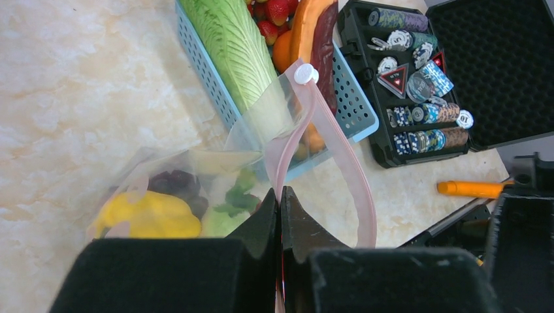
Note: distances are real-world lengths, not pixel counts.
spatial distance the point at (487, 126) to the point at (144, 49)	650 millimeters
more remote of the point at (8, 208) and the point at (98, 32)	the point at (98, 32)
larger camera distance the point at (144, 49) or the point at (88, 156)	the point at (144, 49)
closer to viewer the point at (39, 130) vs the point at (146, 259)	the point at (146, 259)
